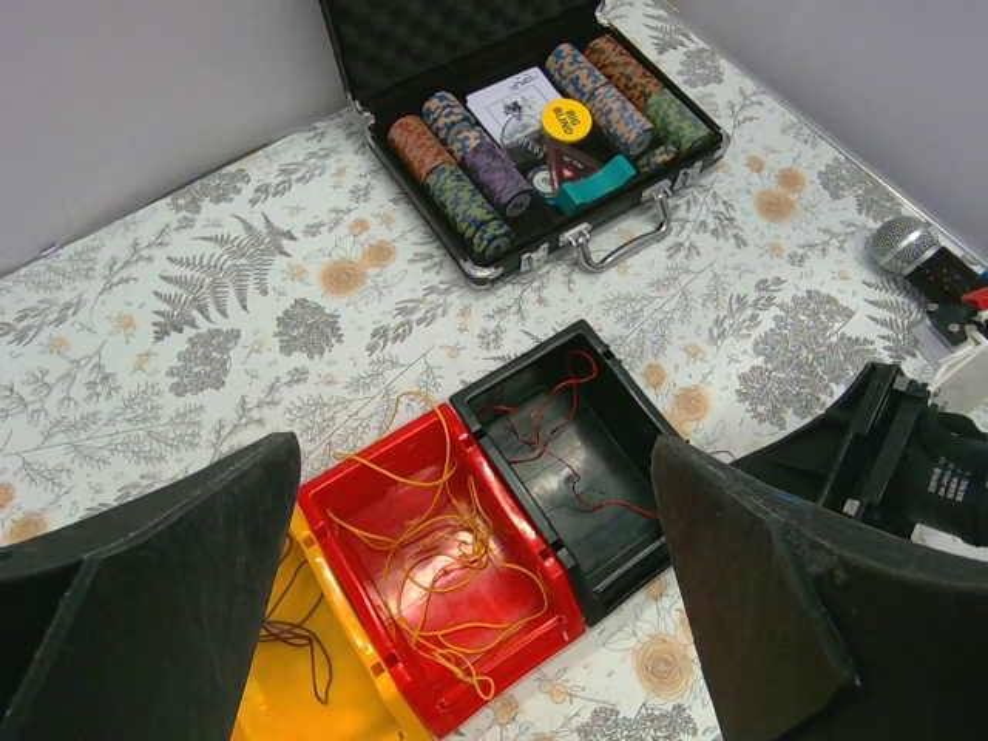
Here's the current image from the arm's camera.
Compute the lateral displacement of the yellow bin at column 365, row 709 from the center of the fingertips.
79 mm to the left.
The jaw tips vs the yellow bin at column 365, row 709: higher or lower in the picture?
Higher.
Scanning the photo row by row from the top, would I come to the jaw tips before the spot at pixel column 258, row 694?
Yes.
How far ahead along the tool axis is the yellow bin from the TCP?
6 mm.
